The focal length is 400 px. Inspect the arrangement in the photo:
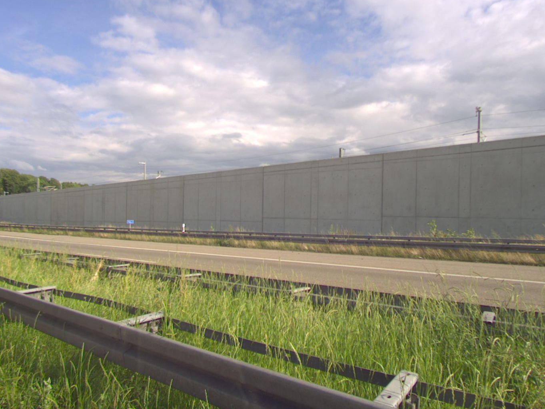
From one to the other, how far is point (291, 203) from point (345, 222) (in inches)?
187

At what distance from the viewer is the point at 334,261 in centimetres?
1561

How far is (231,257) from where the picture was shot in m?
17.1

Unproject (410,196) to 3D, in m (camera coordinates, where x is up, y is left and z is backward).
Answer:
(0.49, -8.38, -24.44)

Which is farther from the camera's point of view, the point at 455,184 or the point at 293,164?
the point at 293,164

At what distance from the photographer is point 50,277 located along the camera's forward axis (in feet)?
22.6

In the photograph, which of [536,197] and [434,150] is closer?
[536,197]

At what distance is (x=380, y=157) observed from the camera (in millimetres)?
25702

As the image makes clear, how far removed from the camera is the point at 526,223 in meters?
20.6

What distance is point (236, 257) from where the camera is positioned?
1764cm

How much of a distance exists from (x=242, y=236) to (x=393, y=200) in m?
10.2

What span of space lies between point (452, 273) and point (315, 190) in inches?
669

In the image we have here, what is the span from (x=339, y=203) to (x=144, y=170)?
60.1 metres

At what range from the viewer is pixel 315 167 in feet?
94.4

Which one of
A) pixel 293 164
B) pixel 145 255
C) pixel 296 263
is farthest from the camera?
pixel 293 164

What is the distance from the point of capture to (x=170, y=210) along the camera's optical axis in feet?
129

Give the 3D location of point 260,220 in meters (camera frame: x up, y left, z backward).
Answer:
(-1.26, 0.98, -31.85)

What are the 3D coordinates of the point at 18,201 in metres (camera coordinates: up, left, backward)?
(0.52, 41.45, -64.45)

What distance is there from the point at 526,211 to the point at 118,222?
39.2m

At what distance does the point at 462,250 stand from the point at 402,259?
96.2 inches

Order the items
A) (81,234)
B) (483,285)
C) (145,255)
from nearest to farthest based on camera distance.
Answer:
(483,285), (145,255), (81,234)

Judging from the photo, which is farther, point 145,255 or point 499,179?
point 499,179

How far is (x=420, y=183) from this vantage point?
78.8ft
